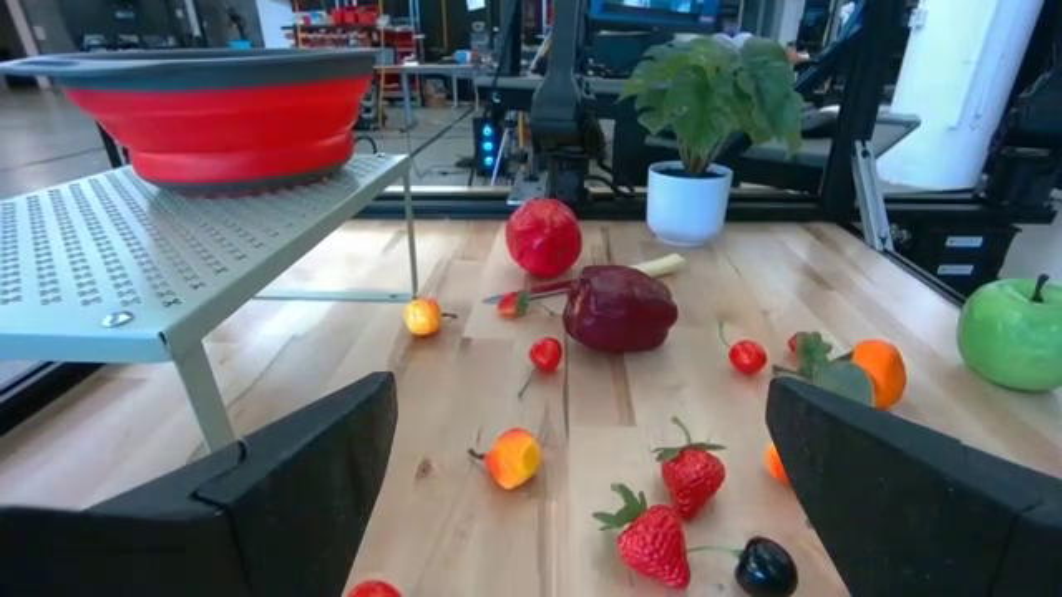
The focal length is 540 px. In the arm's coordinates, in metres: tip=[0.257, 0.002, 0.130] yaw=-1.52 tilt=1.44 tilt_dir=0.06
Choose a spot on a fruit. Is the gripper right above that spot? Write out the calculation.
Fruit: pixel (1013, 312)
Spot straight below the gripper: below the image
Error right in the image ≈ 0.322 m
Error up in the image ≈ 0.241 m
Image right, in the arm's axes = (cos(yaw), sin(yaw)) = (cos(-1.52), sin(-1.52)) = (0.051, -0.999)
Image up, in the arm's axes = (-sin(yaw), cos(yaw)) = (0.999, 0.051)
Move = error right · image right + error up · image up = 0.322 · (0.051, -0.999) + 0.241 · (0.999, 0.051) = (0.257, -0.309) m
Goal = tip + move = (0.257, 0.002) + (0.257, -0.309) = (0.514, -0.307) m
Distance to move = √(0.257² + (-0.309)²) = 0.402 m
Lined up (within 0.02 m)? 0.402 ≥ 0.02, so no
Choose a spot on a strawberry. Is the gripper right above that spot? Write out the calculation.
Strawberry: pixel (651, 541)
Spot straight below the gripper: below the image
Error right in the image ≈ 0.040 m
Error up in the image ≈ 0.074 m
Image right, in the arm's axes = (cos(yaw), sin(yaw)) = (cos(-1.52), sin(-1.52)) = (0.051, -0.999)
Image up, in the arm's axes = (-sin(yaw), cos(yaw)) = (0.999, 0.051)
Move = error right · image right + error up · image up = 0.040 · (0.051, -0.999) + 0.074 · (0.999, 0.051) = (0.076, -0.036) m
Goal = tip + move = (0.257, 0.002) + (0.076, -0.036) = (0.333, -0.034) m
Distance to move = √(0.076² + (-0.036)²) = 0.084 m
Lined up (within 0.02 m)? 0.084 ≥ 0.02, so no
